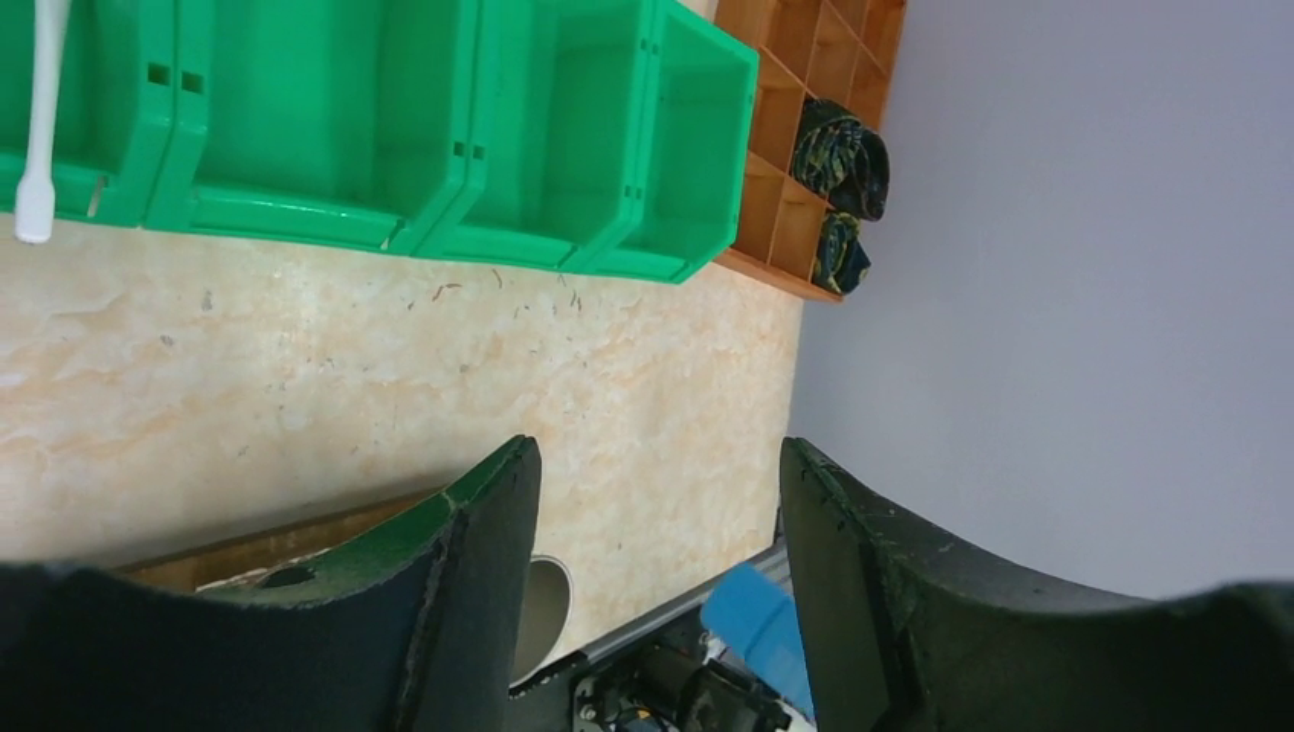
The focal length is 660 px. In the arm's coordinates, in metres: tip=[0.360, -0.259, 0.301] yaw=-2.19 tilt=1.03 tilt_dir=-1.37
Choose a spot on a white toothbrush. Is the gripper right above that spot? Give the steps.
White toothbrush: at (34, 205)
Spot straight below the gripper: (240, 331)
Offset right in the image ≈ -0.076 m
Offset up in the image ≈ 0.059 m
Image right, in the arm's axes = (cos(yaw), sin(yaw)) = (cos(-2.19), sin(-2.19)) = (-0.580, -0.814)
Image up, in the arm's axes = (-sin(yaw), cos(yaw)) = (0.814, -0.580)
Move = offset right × image right + offset up × image up = -0.076 × (-0.580, -0.814) + 0.059 × (0.814, -0.580) = (0.092, 0.028) m
New position = tip + move = (0.360, -0.259) + (0.092, 0.028) = (0.452, -0.231) m
Length of the move = √(0.092² + 0.028²) = 0.096 m
Lined up (within 0.02 m)? 0.096 ≥ 0.02, so no
